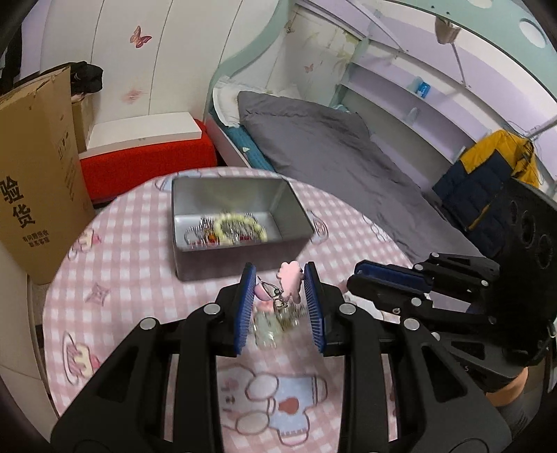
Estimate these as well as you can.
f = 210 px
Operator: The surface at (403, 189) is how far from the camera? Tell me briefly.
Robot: From where the picture was taken, the surface at (403, 189) is about 1.058 m away.
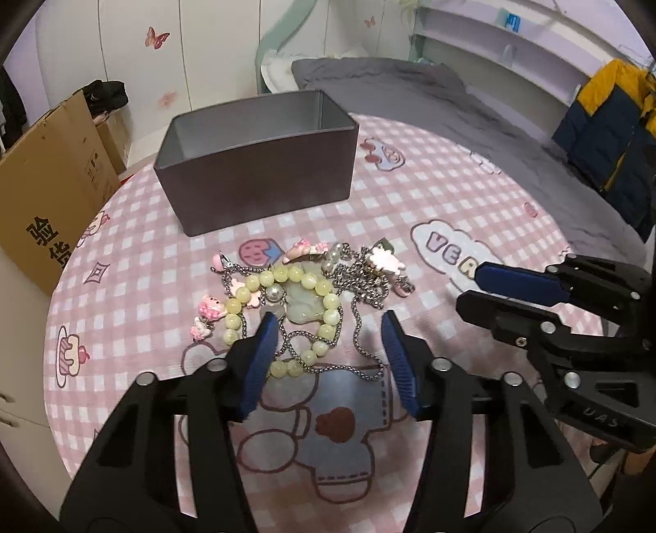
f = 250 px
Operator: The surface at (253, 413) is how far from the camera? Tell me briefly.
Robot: From where the picture was taken, the surface at (253, 413) is about 0.111 m away.
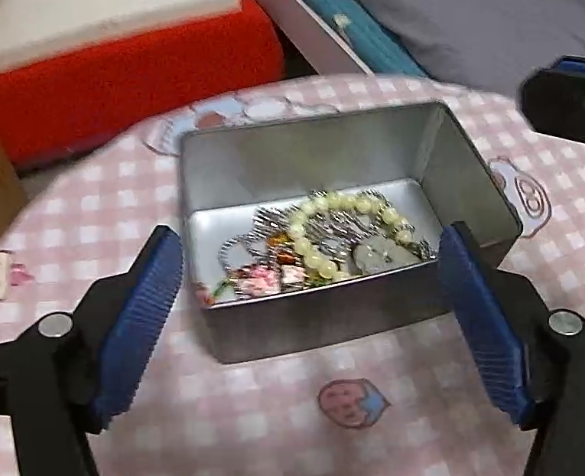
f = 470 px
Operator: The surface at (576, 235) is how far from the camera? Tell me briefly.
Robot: From where the picture was taken, the surface at (576, 235) is about 0.270 m away.
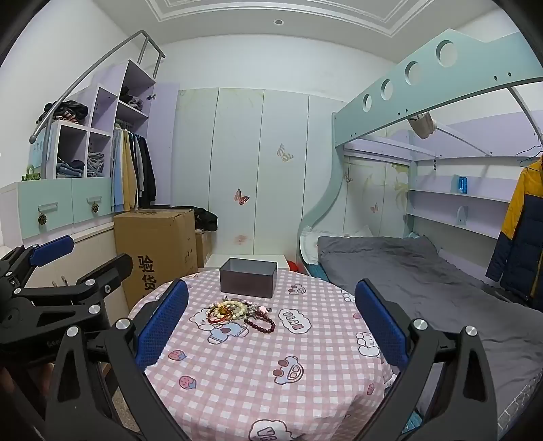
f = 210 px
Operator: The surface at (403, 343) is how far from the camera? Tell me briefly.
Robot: From where the picture was taken, the surface at (403, 343) is about 0.057 m away.
